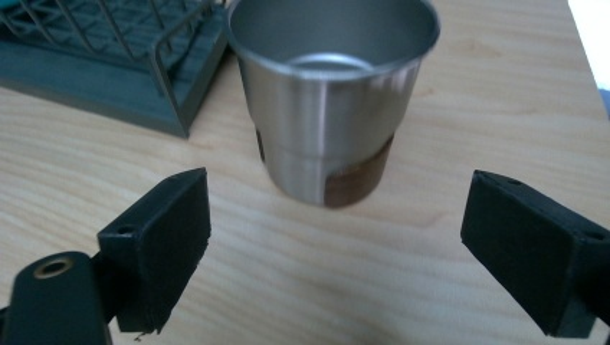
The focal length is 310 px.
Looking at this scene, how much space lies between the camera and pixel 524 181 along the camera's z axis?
0.168 metres

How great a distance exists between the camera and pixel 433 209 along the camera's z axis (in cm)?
15.8

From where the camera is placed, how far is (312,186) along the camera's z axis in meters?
0.146

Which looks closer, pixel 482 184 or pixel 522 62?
pixel 482 184

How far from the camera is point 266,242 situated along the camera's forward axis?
148mm

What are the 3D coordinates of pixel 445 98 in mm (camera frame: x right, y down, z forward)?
(95, -50, 210)

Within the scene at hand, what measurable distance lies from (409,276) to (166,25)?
20.7 cm

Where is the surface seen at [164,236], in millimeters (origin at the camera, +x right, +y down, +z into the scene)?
(-29, 14, 65)

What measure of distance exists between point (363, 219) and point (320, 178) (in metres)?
0.034

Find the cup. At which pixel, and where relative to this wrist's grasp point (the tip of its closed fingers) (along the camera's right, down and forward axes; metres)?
(331,92), offset (0.000, -0.031, -0.015)

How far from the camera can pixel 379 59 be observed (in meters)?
0.155

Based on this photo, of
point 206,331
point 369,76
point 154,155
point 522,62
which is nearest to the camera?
point 369,76

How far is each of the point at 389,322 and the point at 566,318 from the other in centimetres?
7.5

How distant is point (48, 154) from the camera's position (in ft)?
0.609

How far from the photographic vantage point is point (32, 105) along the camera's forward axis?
8.40 inches

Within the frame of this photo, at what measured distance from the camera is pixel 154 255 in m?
0.062

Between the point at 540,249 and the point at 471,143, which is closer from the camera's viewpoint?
the point at 540,249

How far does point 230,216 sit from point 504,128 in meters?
0.172
